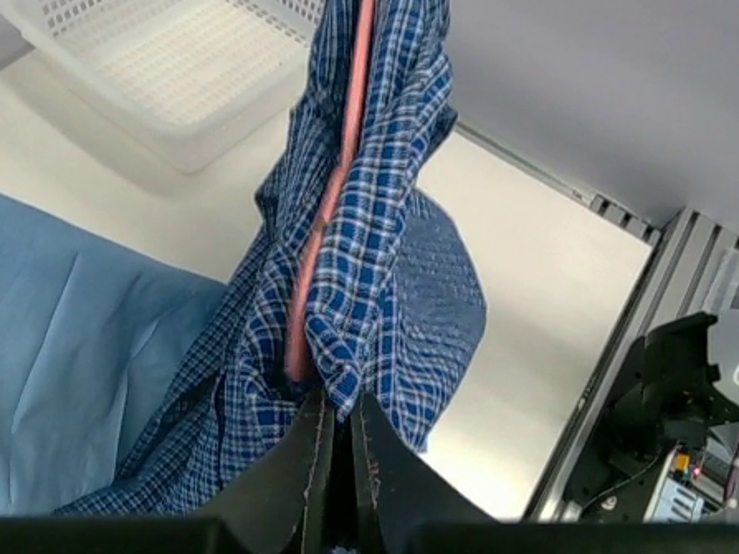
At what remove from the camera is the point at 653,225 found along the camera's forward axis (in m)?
0.791

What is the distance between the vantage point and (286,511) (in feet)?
0.254

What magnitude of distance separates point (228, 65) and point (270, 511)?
29.90 inches

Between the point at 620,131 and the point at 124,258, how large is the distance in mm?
589

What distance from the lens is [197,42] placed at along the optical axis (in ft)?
2.557

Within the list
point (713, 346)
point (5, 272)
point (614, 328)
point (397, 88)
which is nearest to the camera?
point (397, 88)

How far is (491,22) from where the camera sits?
755 millimetres

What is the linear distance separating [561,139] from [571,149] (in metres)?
0.018

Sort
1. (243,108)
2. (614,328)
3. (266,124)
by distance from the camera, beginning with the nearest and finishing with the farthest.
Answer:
(243,108) < (614,328) < (266,124)

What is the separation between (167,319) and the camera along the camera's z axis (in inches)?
16.80

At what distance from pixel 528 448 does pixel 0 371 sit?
438 mm

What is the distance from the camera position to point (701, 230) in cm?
76.0

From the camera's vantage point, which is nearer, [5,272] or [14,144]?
[5,272]

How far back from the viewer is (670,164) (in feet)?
2.461

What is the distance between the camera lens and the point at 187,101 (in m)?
0.724

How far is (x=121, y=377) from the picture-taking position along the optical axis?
41.5 cm

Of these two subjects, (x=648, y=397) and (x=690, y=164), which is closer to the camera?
(x=648, y=397)

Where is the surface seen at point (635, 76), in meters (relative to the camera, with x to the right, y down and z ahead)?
(0.283, -0.212, 0.706)

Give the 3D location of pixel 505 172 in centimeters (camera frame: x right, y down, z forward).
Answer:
(15.7, -11.9, 76.0)

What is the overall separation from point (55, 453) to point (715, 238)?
0.721 m

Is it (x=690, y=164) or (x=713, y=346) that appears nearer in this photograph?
(x=713, y=346)

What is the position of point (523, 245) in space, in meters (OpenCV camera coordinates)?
(0.166, -0.033, 0.705)

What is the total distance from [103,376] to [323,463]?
0.340 meters
